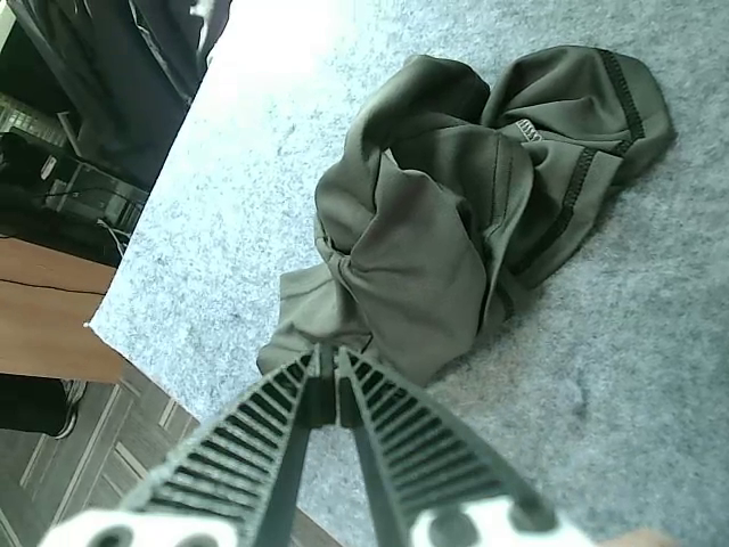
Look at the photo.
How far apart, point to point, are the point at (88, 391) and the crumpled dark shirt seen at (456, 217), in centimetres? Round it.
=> 161 centimetres.
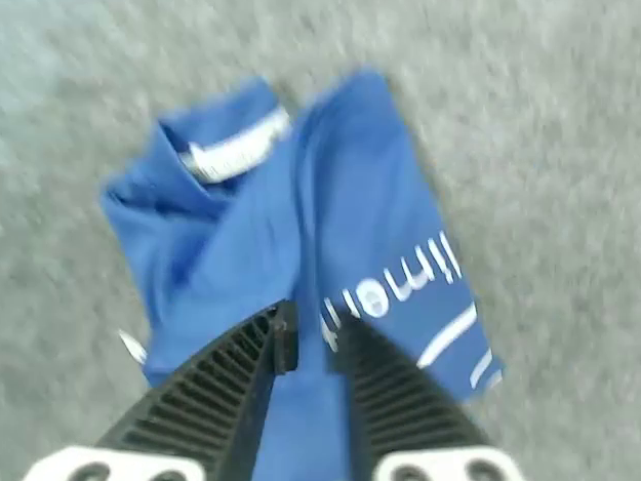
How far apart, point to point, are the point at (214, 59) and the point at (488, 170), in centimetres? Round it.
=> 12 centimetres.
